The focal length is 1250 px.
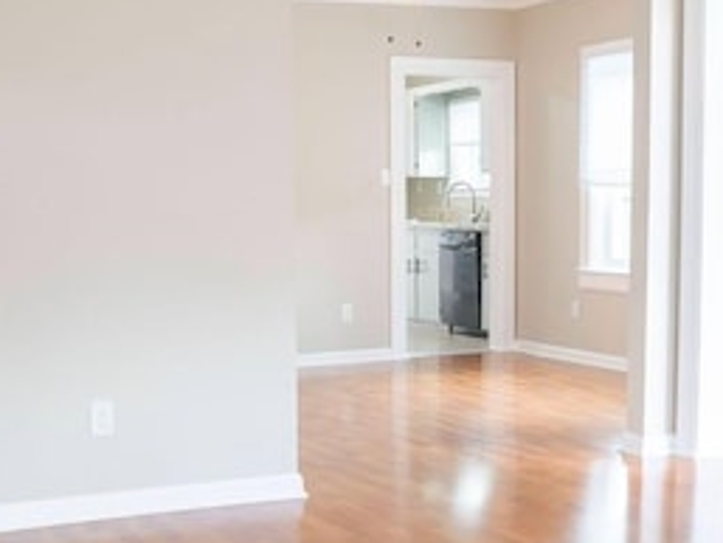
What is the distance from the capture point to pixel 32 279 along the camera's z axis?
176 inches

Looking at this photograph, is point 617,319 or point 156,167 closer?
point 156,167

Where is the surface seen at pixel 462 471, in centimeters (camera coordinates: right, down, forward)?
(43, 86, 537)

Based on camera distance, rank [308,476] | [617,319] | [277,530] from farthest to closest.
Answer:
[617,319] → [308,476] → [277,530]

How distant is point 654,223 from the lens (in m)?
5.76

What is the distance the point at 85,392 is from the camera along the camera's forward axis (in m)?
4.56

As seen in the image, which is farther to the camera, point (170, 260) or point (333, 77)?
point (333, 77)

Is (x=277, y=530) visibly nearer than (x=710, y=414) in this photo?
Yes

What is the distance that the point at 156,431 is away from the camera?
469cm

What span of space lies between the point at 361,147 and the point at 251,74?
4.12 m

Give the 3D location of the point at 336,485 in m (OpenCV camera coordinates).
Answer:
(-0.11, 0.88, 5.12)

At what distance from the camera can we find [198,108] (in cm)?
472

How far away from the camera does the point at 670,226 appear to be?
5.77m

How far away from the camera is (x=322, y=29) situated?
875cm

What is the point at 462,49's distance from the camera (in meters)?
9.22

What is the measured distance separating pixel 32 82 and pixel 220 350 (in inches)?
47.7

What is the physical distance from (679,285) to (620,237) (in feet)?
9.90

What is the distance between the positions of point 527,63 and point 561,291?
1690 millimetres

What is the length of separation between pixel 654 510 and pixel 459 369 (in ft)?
12.4

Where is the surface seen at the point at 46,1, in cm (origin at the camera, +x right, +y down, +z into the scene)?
(-112, -96, 446)

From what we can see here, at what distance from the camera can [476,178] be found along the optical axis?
38.9ft

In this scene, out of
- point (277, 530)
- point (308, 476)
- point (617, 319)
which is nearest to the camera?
point (277, 530)

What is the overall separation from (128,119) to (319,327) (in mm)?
4414
